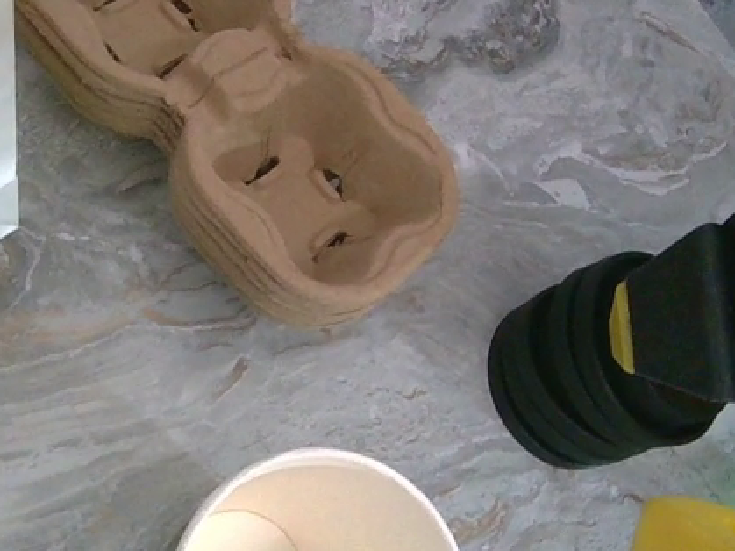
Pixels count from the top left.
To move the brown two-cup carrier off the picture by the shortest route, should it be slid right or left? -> left
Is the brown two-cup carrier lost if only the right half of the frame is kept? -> yes
